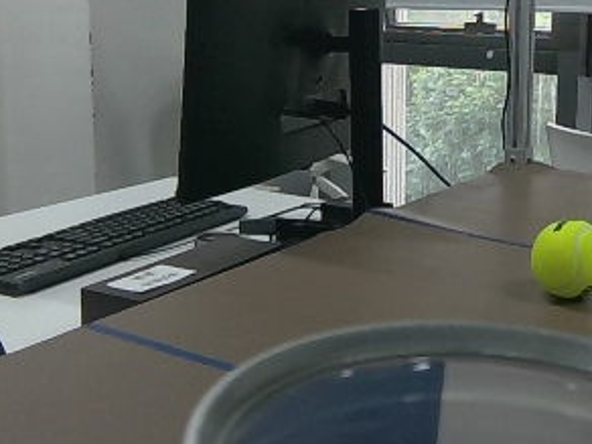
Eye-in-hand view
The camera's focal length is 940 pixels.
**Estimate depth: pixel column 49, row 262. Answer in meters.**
Pixel column 49, row 262 sits about 1.226 meters away.

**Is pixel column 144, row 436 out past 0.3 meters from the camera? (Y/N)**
Y

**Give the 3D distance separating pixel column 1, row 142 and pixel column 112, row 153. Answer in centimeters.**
Straight line: 31.8 centimeters.

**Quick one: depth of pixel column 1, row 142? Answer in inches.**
Maybe 100.3 inches.

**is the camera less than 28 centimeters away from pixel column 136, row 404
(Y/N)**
N

